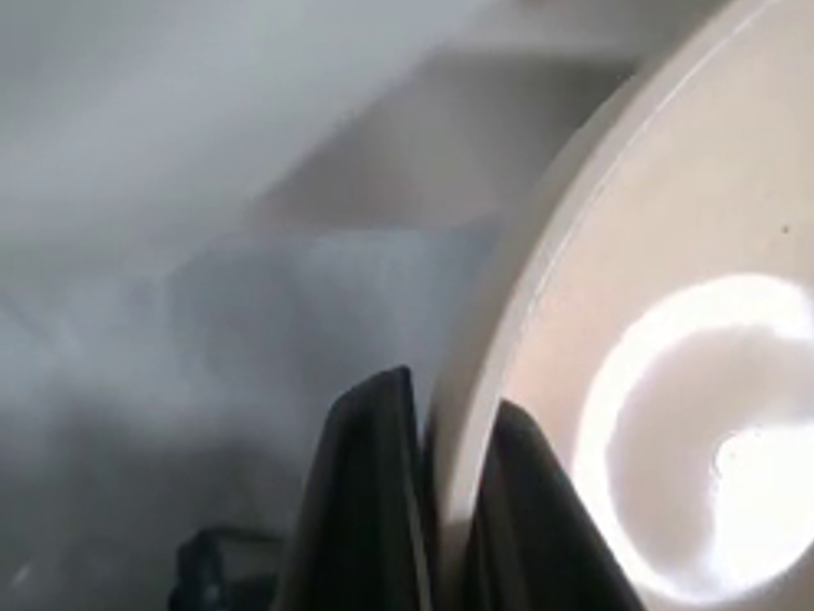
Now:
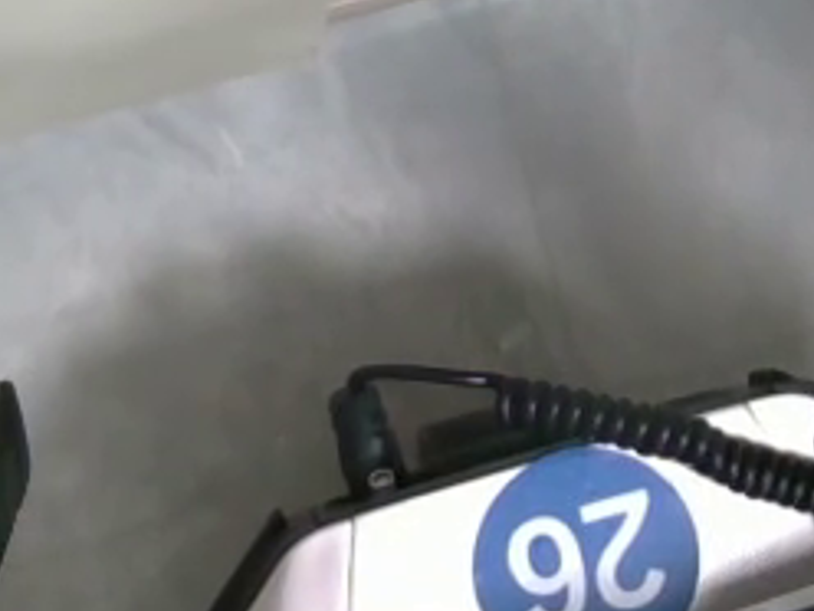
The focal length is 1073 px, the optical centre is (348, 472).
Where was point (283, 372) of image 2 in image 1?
[87, 528]
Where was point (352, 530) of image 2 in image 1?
out of view
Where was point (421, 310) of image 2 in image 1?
[211, 487]
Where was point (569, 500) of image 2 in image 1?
out of view
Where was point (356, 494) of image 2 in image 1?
out of view
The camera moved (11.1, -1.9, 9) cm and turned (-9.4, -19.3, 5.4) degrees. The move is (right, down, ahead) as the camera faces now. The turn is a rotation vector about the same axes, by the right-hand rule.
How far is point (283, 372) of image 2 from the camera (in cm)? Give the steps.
Match in image 1: (87, 528)
Lens distortion: small
Without the rotation = (87, 528) rotated by (9.4, 19.3, -5.4) degrees = (452, 358)
Shift in x = 452 - 283 = 169 px
Pixels from centre = 452 - 348 = 104 px
Depth = (focal length * move right - pixels from centre * move ahead) / shift = (1073 * 11.1 - 104 * 9) / 169 = (11910.3 - 936) / 169 = 10974.3 / 169 = 64.9 cm
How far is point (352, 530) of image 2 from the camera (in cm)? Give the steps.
Match in image 1: out of view, so can't triangulate
Depth by eye ~ 43.8 cm
